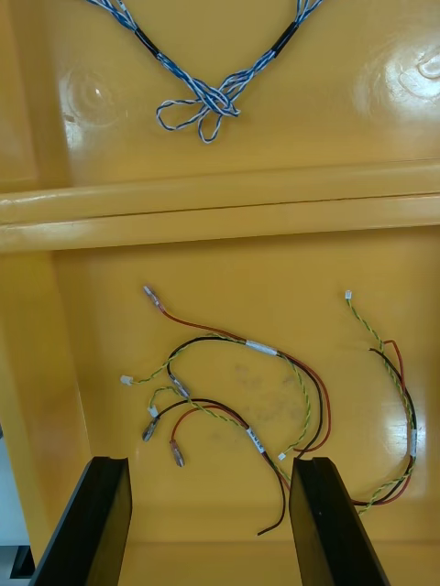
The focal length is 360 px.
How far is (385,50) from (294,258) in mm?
134

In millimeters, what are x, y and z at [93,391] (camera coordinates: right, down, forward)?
(-92, 77, 279)

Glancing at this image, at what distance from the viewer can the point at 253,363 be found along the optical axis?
0.27 meters

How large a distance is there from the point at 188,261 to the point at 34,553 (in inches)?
8.82

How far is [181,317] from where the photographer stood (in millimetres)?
260

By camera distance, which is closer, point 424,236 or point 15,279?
point 15,279

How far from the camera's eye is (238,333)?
0.26 m

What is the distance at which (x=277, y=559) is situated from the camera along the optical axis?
298 millimetres

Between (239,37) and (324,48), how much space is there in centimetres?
5.1

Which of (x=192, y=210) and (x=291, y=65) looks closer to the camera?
(x=192, y=210)

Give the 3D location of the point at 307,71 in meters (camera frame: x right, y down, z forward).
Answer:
(0.058, -0.134, 0.217)

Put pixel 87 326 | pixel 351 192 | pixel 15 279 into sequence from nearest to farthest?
1. pixel 351 192
2. pixel 15 279
3. pixel 87 326

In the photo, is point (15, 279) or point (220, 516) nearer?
point (15, 279)

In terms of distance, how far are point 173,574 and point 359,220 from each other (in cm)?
30.9

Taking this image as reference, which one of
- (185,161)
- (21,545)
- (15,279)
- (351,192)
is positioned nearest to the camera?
(351,192)

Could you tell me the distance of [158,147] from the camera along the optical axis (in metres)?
0.23

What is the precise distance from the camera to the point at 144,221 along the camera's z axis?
0.18m

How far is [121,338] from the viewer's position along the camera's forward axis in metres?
0.27

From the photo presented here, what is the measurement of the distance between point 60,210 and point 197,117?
105mm

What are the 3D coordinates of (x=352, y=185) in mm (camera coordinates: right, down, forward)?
(68, -52, 174)

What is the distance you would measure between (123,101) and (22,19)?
7.5 cm

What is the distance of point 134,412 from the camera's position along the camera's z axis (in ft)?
0.93

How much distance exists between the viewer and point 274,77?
0.22 meters
